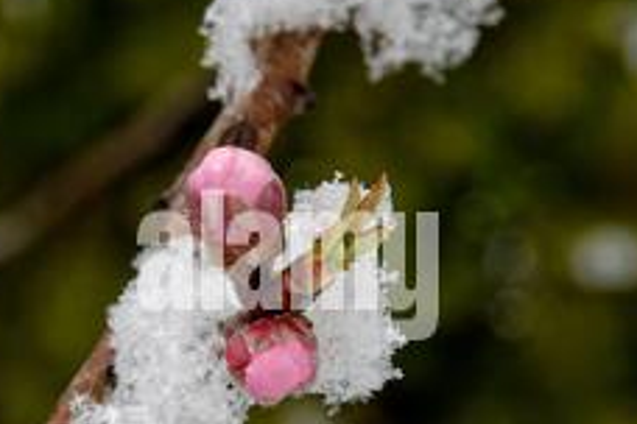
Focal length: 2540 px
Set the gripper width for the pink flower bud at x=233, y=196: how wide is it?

0.4 in

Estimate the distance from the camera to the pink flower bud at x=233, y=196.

10.4 in

